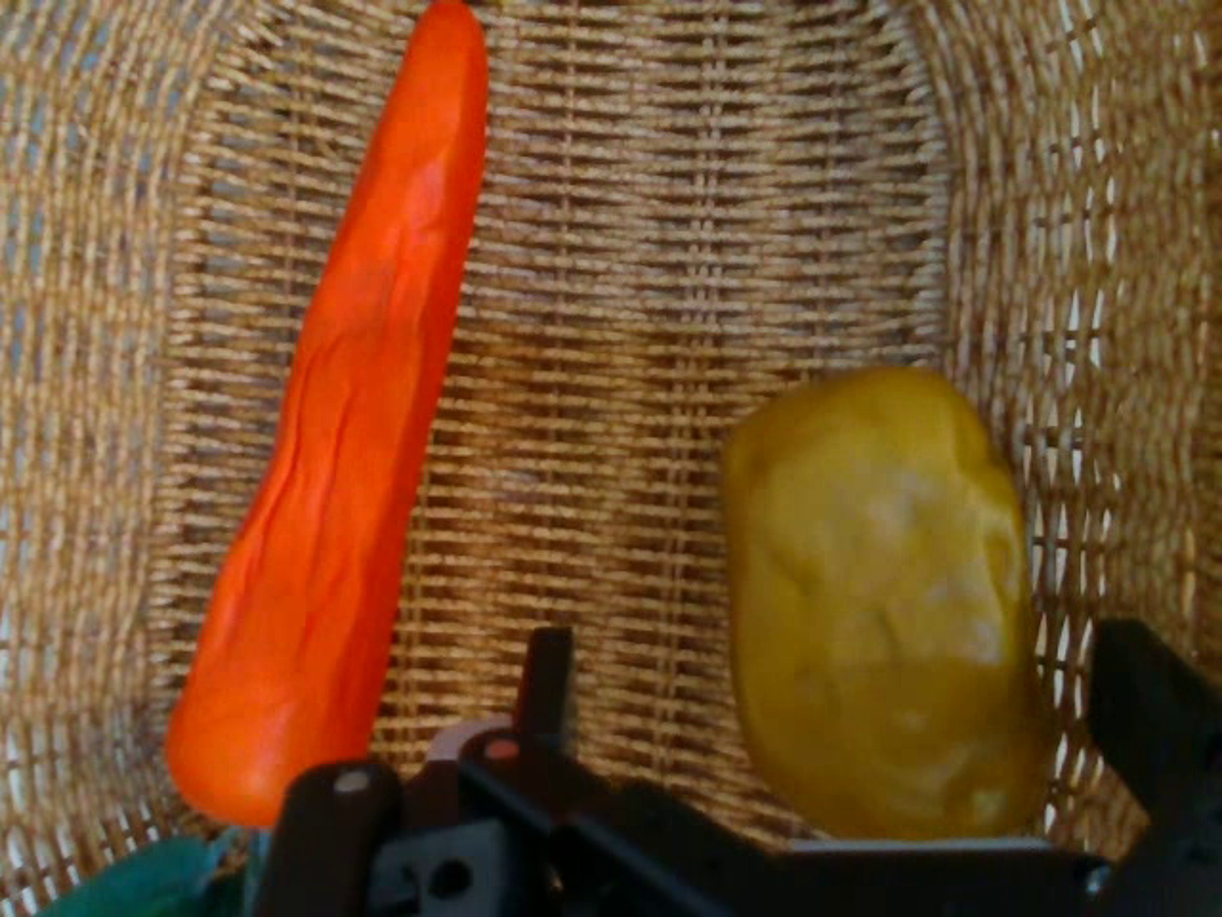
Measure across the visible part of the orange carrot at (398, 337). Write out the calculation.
Physical size ≈ 16.0 cm
Edge pixels: (239, 823), (488, 66)
Size in the image = √((488 - 239)² + (823 - 66)²) = 797 px
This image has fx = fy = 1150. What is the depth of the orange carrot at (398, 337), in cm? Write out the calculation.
Depth = focal length · physical size / size in the image = 1150 · 16.0 / 797 = 23.1 cm
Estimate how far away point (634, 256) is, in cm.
25.3
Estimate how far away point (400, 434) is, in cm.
23.3
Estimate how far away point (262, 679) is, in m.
0.221
